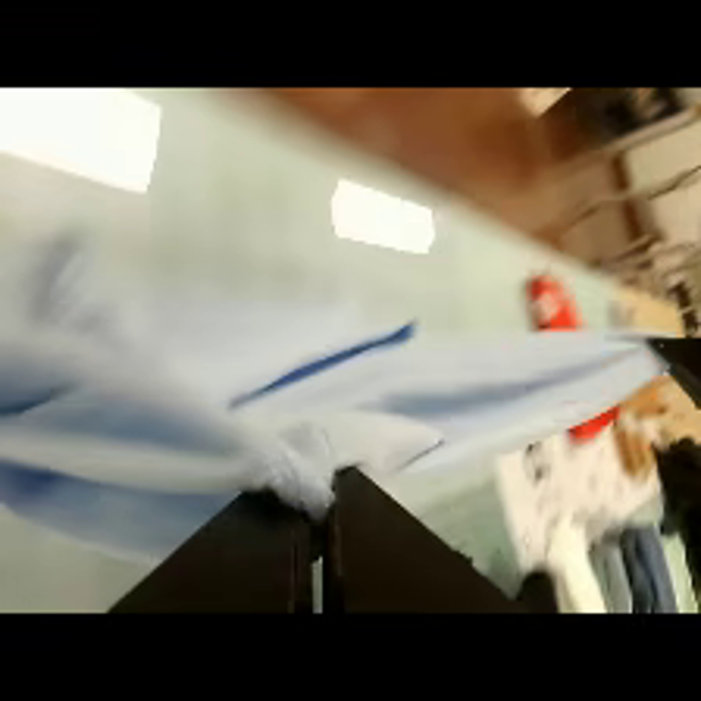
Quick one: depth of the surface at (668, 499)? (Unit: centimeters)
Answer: Approx. 126.8 centimeters
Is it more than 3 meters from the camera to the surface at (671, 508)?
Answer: Nope
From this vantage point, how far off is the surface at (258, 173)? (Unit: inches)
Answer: Approx. 27.7 inches
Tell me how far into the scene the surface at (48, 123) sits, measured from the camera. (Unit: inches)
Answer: Approx. 20.6 inches
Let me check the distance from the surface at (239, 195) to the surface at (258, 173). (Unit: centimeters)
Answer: Approx. 4.3 centimeters
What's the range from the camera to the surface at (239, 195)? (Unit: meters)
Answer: Approx. 0.674 meters
